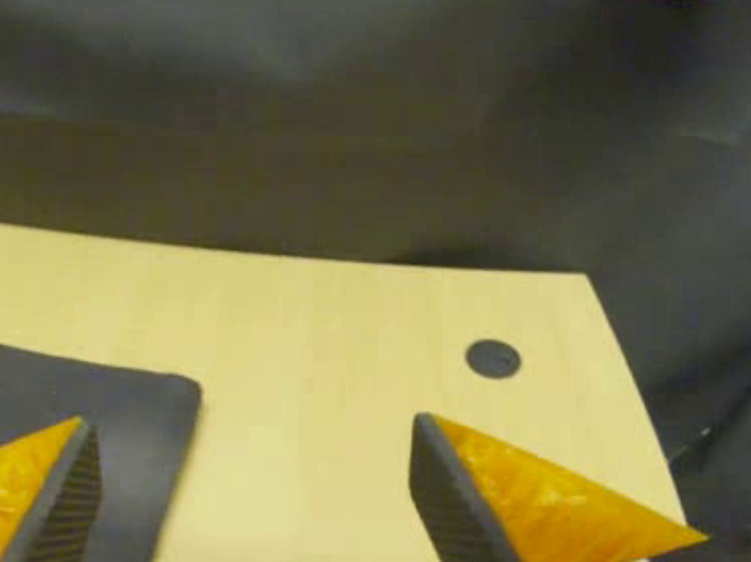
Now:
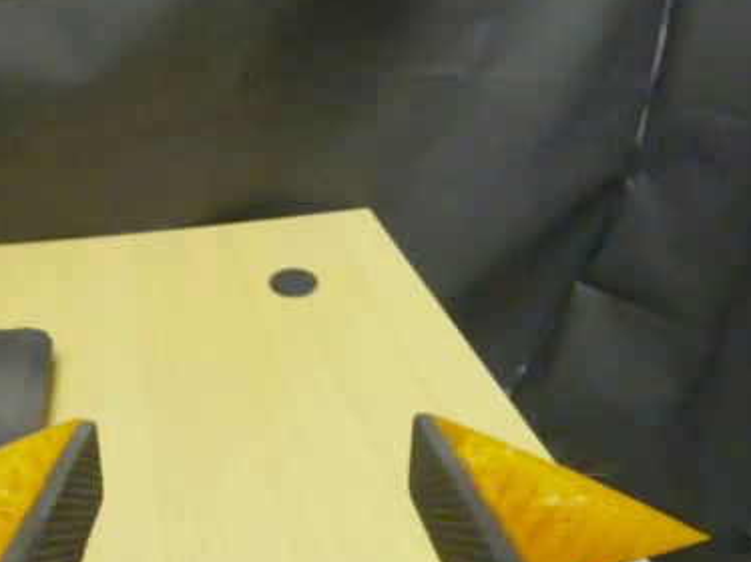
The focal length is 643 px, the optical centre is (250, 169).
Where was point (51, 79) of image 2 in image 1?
[263, 74]
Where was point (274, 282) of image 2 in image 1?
[471, 356]
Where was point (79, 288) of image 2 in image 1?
[244, 321]
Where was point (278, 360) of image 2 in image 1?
hidden
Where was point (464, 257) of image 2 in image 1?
[674, 345]
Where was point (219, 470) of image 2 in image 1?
out of view
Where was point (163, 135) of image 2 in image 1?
[384, 160]
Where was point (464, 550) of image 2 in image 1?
on the gripper
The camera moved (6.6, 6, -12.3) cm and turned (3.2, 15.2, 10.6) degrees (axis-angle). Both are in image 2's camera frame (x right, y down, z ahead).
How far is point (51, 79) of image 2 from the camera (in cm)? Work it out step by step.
Match in image 1: (263, 74)
Lens distortion: too large to triangulate
Depth ~ 66.5 cm
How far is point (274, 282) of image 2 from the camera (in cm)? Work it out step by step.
Match in image 1: (471, 356)
Lens distortion: too large to triangulate
Depth ~ 70.6 cm
